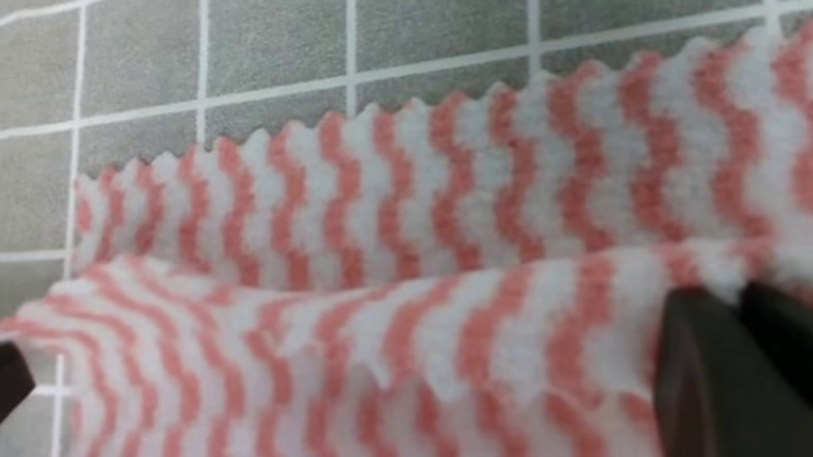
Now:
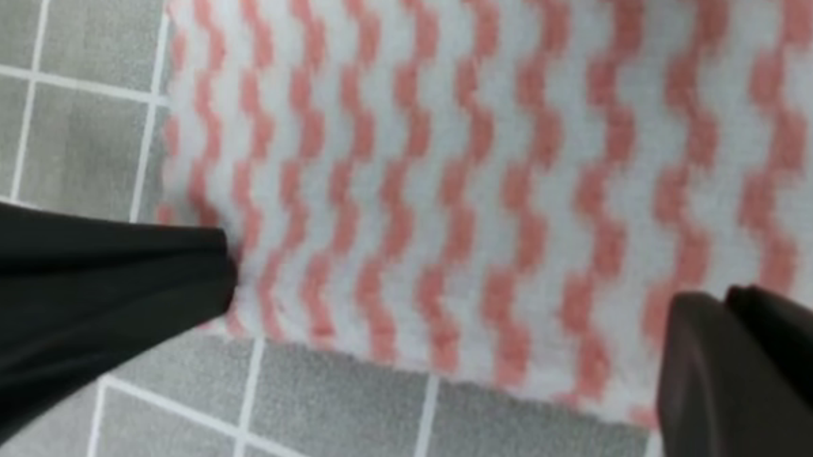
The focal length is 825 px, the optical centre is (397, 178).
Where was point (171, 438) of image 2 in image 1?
out of view
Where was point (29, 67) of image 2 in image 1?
out of view
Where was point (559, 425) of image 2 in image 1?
out of view
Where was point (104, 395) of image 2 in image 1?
out of view
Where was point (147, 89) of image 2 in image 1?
[53, 380]
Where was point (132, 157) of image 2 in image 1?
[45, 449]
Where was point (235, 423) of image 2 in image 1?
out of view
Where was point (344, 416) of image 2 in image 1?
out of view
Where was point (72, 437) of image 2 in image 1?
out of view
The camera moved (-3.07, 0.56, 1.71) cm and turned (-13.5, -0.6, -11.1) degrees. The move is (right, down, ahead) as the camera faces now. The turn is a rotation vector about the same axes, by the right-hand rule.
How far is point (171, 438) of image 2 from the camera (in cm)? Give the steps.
Match in image 1: out of view, so can't triangulate
Estimated depth ≈ 21.4 cm
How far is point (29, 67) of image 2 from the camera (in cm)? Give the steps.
Match in image 1: out of view, so can't triangulate
Estimated depth ≈ 24.4 cm
